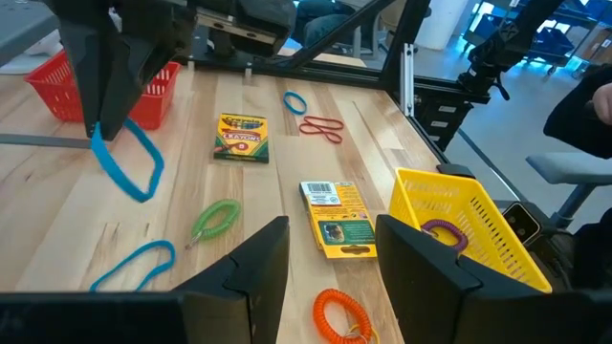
[request] What distance separates the spot at pixel 137,152 from the camera?
[reply] 0.379 m
[request] Which is further off, the spot at pixel 204,85 or the spot at pixel 40,234?
[reply] The spot at pixel 204,85
[request] Which is closest to the camera between the spot at pixel 557,270 and the spot at pixel 561,82?
[reply] The spot at pixel 557,270
[request] Give me the range from the camera to the spot at pixel 378,192.
[reply] 0.417 m
[request] Can you tell how far the spot at pixel 486,42 is from the camera?
[reply] 0.701 m
[request] Estimate the true distance between the spot at pixel 204,85 and the spot at pixel 137,152.
[reply] 0.213 m
